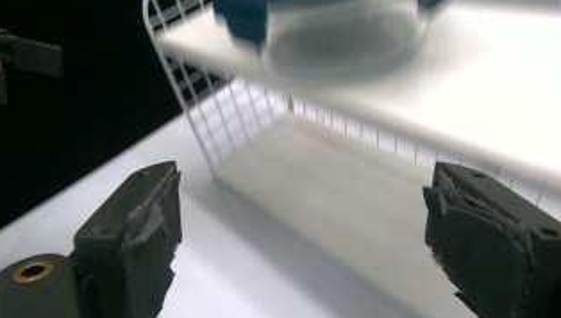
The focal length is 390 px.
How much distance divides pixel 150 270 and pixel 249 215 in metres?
0.384

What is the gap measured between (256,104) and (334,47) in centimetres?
36.3

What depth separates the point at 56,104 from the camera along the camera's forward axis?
0.978 meters

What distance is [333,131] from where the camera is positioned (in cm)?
51.9

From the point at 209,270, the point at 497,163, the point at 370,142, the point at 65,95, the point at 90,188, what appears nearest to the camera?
the point at 497,163

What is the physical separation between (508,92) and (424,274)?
0.604 feet

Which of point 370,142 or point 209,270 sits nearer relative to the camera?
point 209,270

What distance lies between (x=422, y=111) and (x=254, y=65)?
0.131 metres

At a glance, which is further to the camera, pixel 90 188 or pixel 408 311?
pixel 90 188

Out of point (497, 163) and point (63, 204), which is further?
point (63, 204)

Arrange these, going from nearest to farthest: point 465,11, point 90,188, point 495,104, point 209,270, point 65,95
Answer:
1. point 495,104
2. point 465,11
3. point 209,270
4. point 90,188
5. point 65,95

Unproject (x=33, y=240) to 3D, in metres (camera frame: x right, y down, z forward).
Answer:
(-0.330, 0.109, 0.505)

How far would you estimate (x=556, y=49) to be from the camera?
24.7cm

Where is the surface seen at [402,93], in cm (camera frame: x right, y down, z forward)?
(7.5, -4.0, 24.1)

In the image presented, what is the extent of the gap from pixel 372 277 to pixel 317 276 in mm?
56

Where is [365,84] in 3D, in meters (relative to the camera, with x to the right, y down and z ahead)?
(0.055, -0.048, 0.253)

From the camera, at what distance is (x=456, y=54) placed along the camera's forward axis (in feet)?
0.861

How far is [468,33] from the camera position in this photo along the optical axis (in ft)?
0.916

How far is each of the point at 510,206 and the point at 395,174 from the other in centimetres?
37.2

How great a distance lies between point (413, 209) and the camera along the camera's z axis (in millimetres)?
398

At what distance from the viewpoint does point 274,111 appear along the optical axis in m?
0.592

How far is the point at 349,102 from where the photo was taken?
245mm

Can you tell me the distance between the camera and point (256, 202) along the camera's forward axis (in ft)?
1.491
